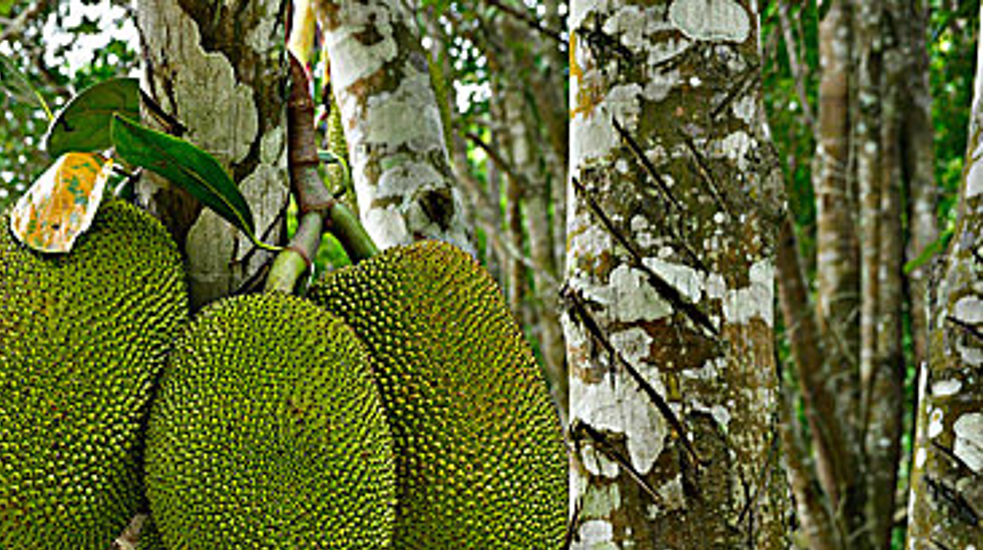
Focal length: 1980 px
Which of the leaf on branch at x=186, y=173 or the spot at pixel x=978, y=307 is the shorter distance from the camera? Return JSON.
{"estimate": "leaf on branch at x=186, y=173"}
How far does the camera sit from the green jackfruit at x=457, y=433 (meters)? Return JSON.
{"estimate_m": 1.74}
How far does the spot at pixel x=503, y=497 lie from the point of view of this shot (meters)? Return JSON.
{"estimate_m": 1.75}
Kindly provide the distance between the green jackfruit at x=457, y=433 and the leaf on branch at x=186, y=173. Give it in meters. Return JSON.
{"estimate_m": 0.33}
Can you tell how far the spot at pixel x=460, y=363 is from the camera (meters)? Return JSON.
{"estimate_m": 1.77}
The spot at pixel x=342, y=296 is how far from the camera (meters)? Return JSON.
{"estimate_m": 1.80}
